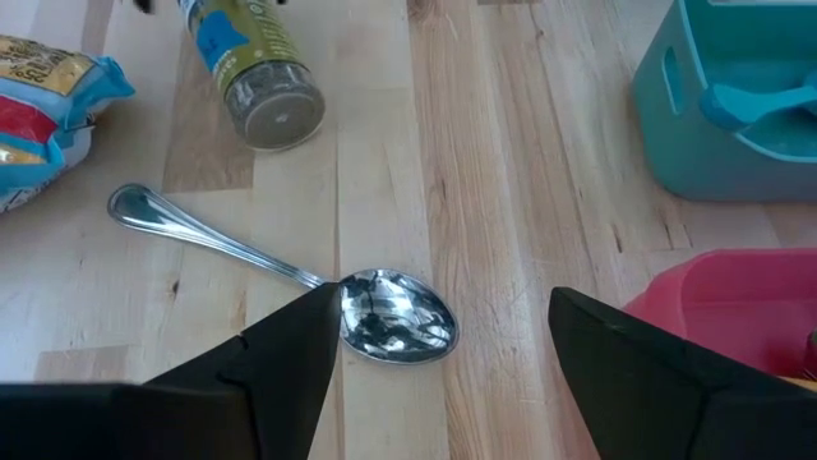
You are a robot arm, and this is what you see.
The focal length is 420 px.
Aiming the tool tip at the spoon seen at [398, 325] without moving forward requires 1.5cm left and 4.2cm down.
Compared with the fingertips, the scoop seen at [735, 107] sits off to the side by 10.9cm right.
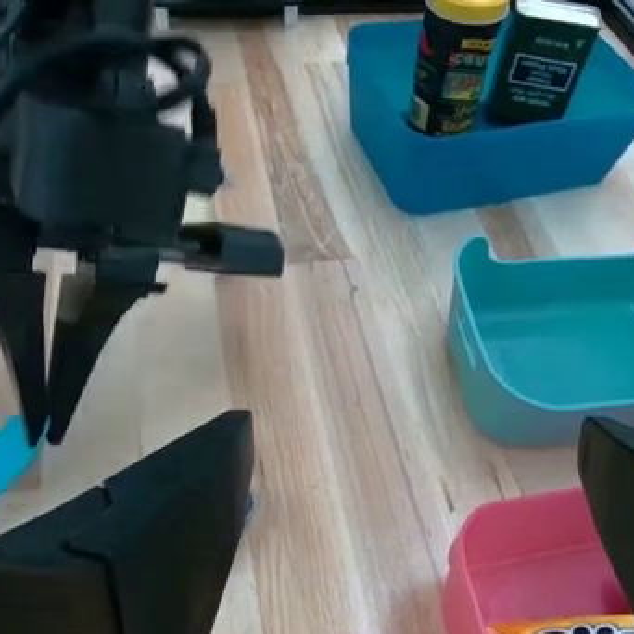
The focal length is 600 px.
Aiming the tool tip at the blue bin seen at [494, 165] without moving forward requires 7.0cm right and 2.3cm up.
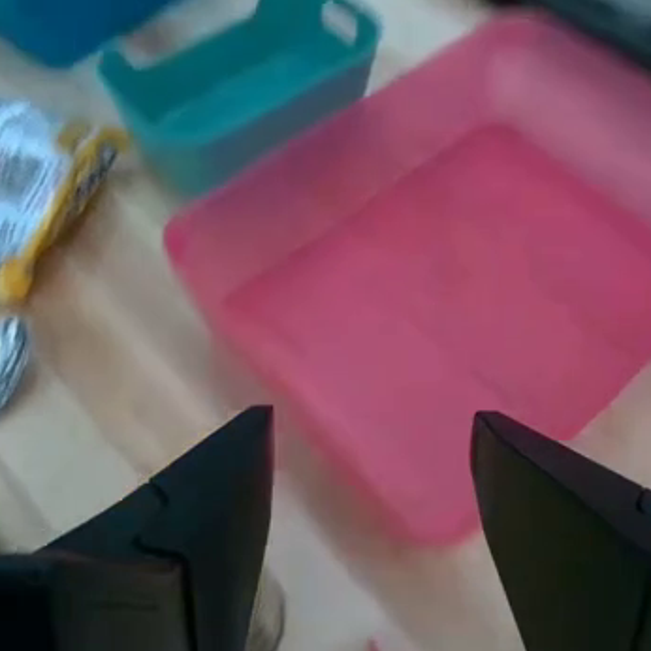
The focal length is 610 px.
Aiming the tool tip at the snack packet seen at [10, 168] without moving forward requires 17.9cm left and 2.2cm up.
